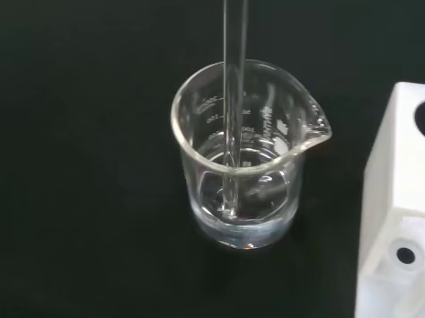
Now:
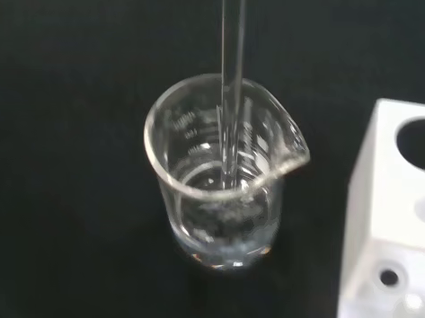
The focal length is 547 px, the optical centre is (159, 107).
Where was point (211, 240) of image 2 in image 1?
[234, 216]
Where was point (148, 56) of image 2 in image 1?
[163, 49]
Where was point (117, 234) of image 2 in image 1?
[138, 218]
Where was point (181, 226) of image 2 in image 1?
[201, 206]
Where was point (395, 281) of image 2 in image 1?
[412, 259]
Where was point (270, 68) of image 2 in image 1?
[283, 60]
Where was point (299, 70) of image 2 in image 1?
[311, 62]
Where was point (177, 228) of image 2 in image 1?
[198, 208]
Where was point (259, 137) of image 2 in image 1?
[279, 121]
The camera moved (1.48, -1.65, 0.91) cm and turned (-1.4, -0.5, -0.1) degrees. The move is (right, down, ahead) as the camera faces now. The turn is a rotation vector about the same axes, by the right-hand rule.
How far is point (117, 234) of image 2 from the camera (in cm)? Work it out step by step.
Same point in image 1: (138, 218)
Lens distortion: small
Without the rotation = (138, 218) rotated by (1.4, 0.5, 0.1) degrees = (143, 204)
Parallax in y = 204 - 234 = -30 px
Pixels from centre = 204 - 107 = 97 px
Depth = (focal length * move down - pixels from centre * move ahead) / parallax = (547 * (-1.65) - 97 * 0.91) / (-30) = (-902.55 - 88.27) / (-30) = -990.82 / (-30) = 33.0 cm
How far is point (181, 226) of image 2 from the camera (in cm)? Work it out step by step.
Same point in image 1: (201, 206)
Lens distortion: small
Without the rotation = (201, 206) rotated by (1.4, 0.5, 0.1) degrees = (205, 192)
Parallax in y = 192 - 226 = -34 px
Pixels from centre = 192 - 107 = 85 px
Depth = (focal length * move down - pixels from centre * move ahead) / parallax = (547 * (-1.65) - 85 * 0.91) / (-34) = (-902.55 - 77.35) / (-34) = -979.9 / (-34) = 28.8 cm
